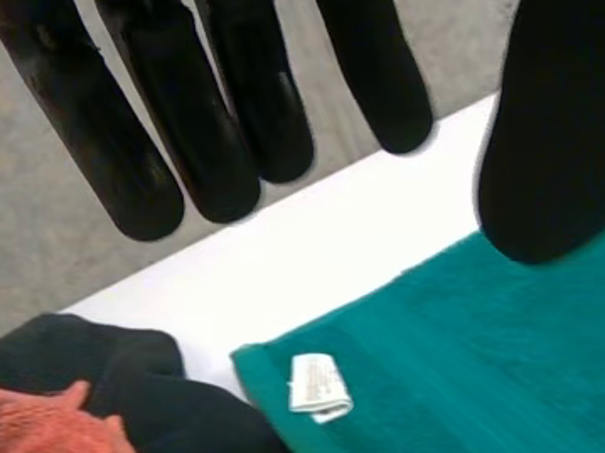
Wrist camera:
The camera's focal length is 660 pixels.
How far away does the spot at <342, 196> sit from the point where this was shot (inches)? The depth is 23.1 inches.
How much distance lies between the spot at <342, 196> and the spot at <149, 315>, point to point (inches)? Somewhere around 7.7 inches.
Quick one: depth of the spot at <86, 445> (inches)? Depth: 10.5 inches.
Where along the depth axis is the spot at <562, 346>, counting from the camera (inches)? 11.6 inches from the camera.
